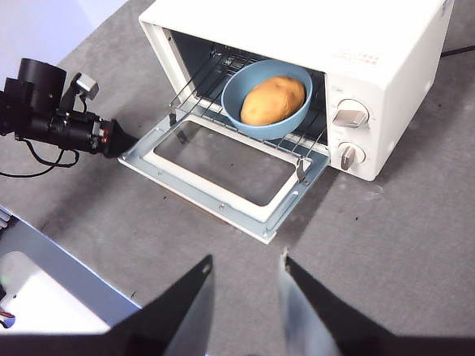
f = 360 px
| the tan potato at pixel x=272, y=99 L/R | Right. |
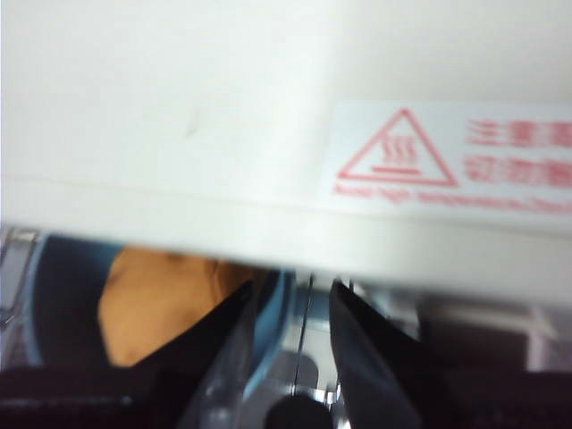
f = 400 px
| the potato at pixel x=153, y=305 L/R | Left. |
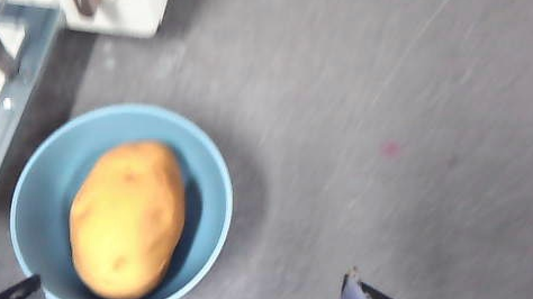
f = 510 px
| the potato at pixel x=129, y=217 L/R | Left. |
